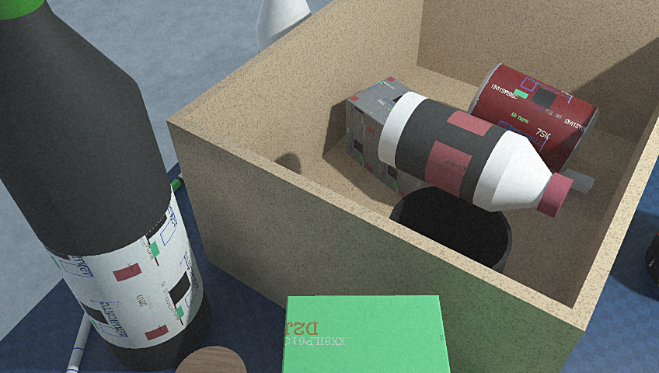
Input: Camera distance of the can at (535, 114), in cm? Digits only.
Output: 51.9
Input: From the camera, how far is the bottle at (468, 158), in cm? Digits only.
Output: 38.7
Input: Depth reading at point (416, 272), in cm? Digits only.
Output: 32.9
